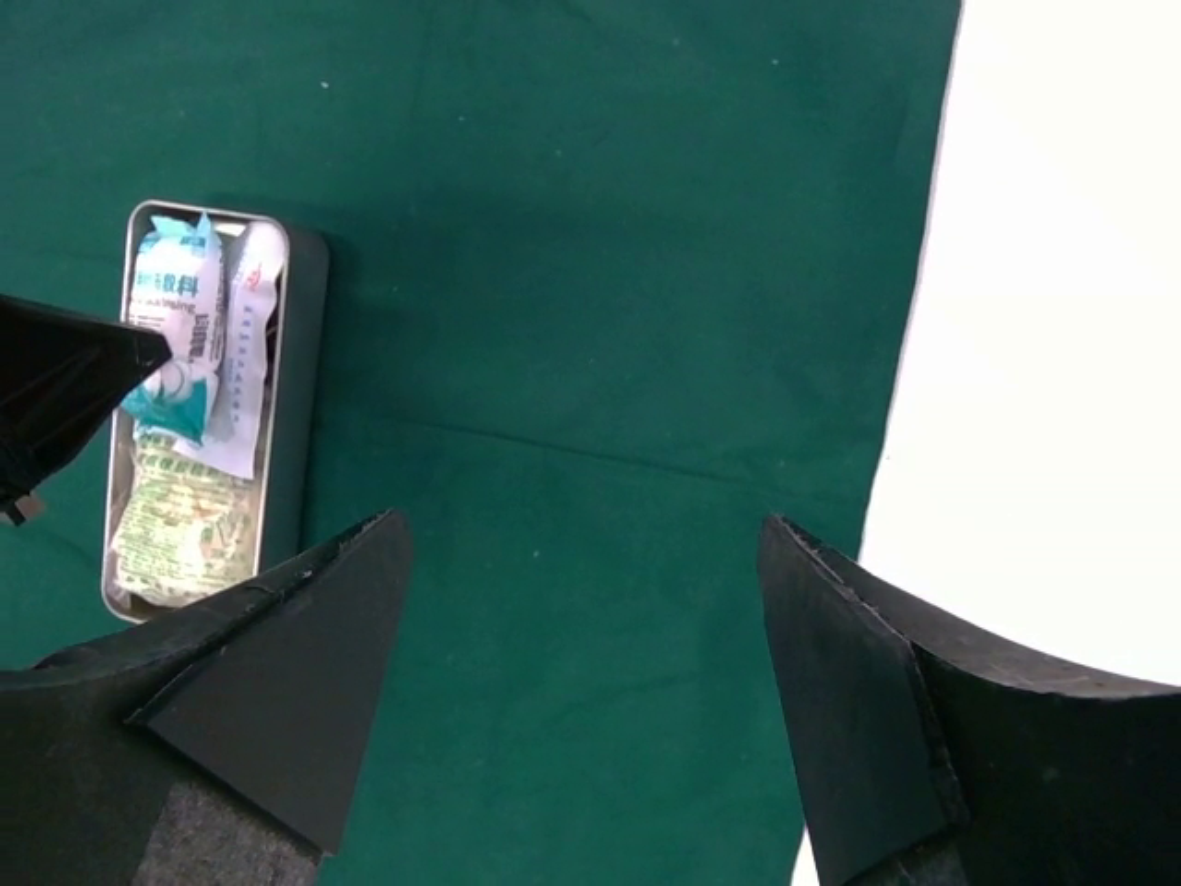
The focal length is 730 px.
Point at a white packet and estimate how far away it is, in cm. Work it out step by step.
Location: (227, 447)
Opposite edges: (213, 466), (250, 224)
Apparent size = sqrt((250 - 213)^2 + (466 - 224)^2) = 245 px
Actual size ≈ 11.0 cm
Distance from the camera = focal length * actual size / apparent size = 730 * 11.0 / 245 = 32.8 cm
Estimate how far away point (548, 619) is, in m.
0.322
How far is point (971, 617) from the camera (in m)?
0.278
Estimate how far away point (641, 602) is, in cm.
31.0
